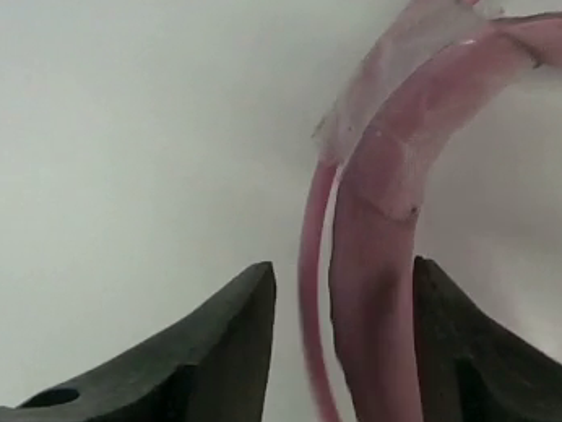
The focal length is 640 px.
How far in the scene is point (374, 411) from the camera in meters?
0.188

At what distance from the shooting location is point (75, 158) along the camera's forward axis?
0.245 meters

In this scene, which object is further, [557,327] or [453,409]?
[557,327]

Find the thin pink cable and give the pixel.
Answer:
(314,286)

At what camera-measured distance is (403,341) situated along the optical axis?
7.20 inches

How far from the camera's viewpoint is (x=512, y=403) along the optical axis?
65mm

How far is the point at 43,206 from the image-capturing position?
0.257 meters

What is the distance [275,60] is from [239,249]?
0.212 feet

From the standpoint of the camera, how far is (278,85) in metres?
0.204

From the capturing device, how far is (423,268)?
134mm

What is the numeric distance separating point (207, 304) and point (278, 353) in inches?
4.45

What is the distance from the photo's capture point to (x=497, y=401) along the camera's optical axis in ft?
0.220

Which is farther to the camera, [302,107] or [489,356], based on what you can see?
[302,107]

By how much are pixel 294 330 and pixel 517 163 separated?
0.093 meters

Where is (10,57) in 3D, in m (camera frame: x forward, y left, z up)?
(0.249, 0.099, 0.057)

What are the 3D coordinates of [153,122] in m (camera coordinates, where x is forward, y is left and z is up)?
(0.228, 0.043, 0.031)

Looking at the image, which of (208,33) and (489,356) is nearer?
(489,356)
